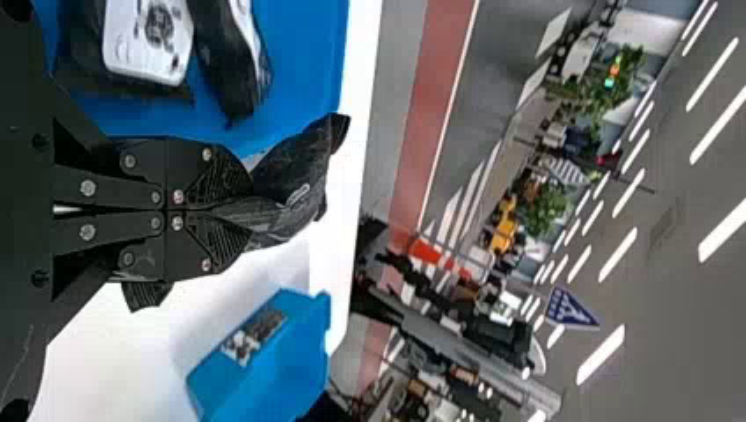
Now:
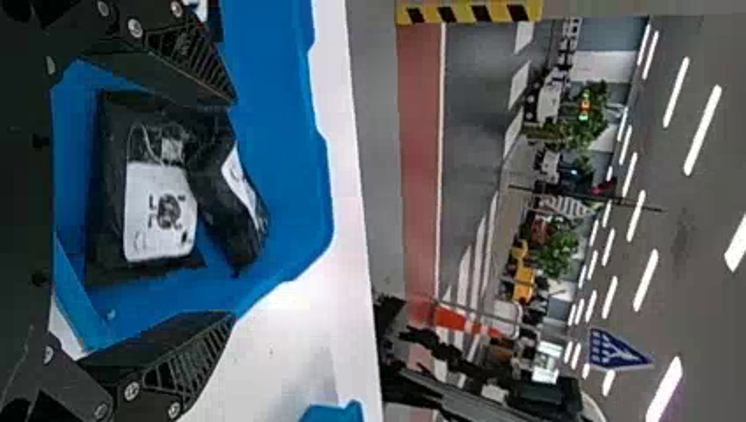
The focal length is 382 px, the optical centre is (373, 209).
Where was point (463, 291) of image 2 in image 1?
[445, 229]
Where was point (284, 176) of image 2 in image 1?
[295, 33]
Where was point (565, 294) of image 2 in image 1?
[538, 254]
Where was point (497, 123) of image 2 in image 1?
[519, 69]
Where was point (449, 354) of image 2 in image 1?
[420, 281]
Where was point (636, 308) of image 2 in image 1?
[600, 278]
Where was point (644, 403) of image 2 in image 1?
[582, 359]
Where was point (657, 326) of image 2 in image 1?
[614, 297]
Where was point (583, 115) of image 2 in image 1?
[609, 80]
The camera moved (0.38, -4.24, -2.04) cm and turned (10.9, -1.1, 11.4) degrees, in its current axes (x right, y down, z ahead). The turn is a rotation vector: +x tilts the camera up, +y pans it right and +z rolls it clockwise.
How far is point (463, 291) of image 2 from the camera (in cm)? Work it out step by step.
Same point in image 1: (445, 229)
Lens distortion: small
With the camera's turn undone = (445, 229) rotated by (-10.9, 1.1, -11.4) degrees = (464, 287)
Parallax in y = 287 - 291 = -4 px, too small to triangulate
Depth ≈ 564.4 cm
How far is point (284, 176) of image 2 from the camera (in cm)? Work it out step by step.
Same point in image 1: (295, 33)
Lens distortion: small
With the camera's turn undone = (295, 33) rotated by (-10.9, 1.1, -11.4) degrees = (283, 131)
Parallax in y = 131 - 176 = -45 px
Pixels from centre = 131 - 209 = -78 px
Depth = (focal length · move down - pixels from centre · move ahead) / parallax = (382 · (-4.24) - (-78) · (-2.04)) / (-45) = (-1619.68 - 159.12) / (-45) = -1778.8 / (-45) = 39.5 cm
